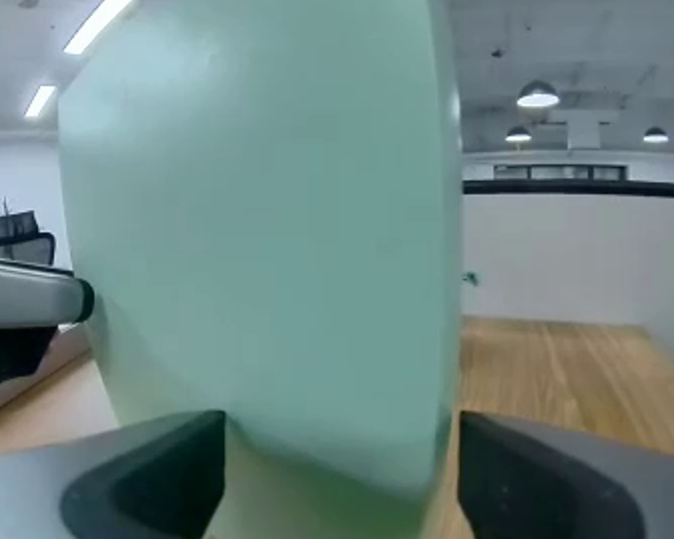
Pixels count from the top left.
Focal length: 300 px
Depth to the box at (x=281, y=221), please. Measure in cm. 7.2
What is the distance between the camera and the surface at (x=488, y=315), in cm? 53.5
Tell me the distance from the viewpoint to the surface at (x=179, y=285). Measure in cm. 9.1
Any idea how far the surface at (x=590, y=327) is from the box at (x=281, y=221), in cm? 60.5
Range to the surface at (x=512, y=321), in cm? 50.5
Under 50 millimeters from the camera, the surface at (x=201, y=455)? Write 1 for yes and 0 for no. 0
